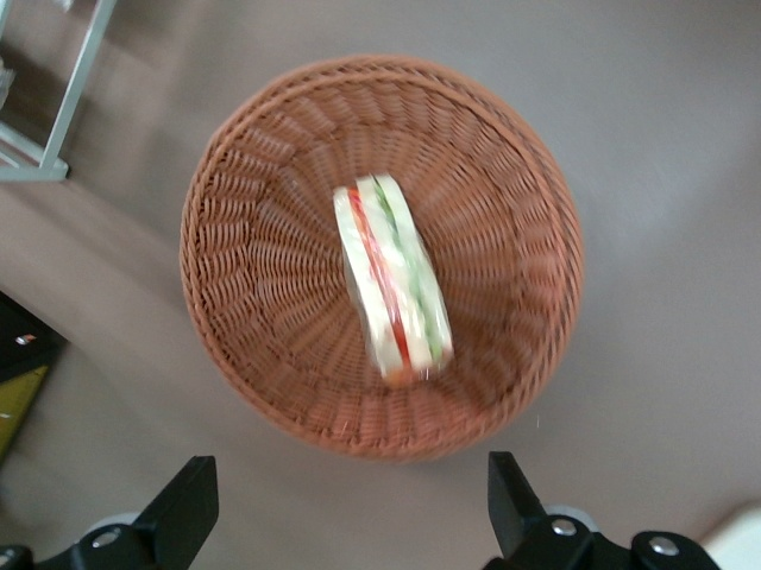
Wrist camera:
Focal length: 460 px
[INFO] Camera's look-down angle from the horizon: 75°
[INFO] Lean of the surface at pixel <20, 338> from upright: 2°
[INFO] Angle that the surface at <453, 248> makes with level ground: 3°
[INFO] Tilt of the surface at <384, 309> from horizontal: 38°
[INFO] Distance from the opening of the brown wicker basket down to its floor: 43 mm
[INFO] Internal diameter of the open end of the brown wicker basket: 276 mm
